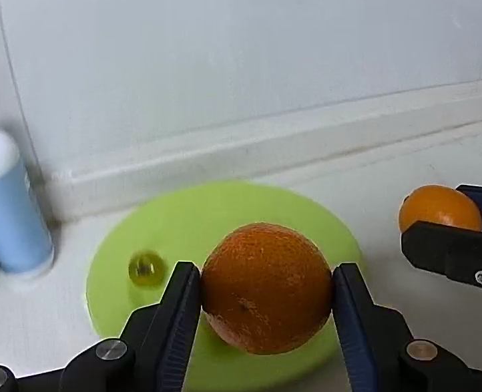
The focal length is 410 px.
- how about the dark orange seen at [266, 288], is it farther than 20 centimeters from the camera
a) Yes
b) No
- b
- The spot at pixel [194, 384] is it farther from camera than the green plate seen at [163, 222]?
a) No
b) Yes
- a
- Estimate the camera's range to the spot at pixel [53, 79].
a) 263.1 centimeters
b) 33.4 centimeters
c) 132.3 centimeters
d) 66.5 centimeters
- b
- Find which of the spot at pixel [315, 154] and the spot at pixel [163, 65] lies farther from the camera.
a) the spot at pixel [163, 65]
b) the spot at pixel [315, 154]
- b
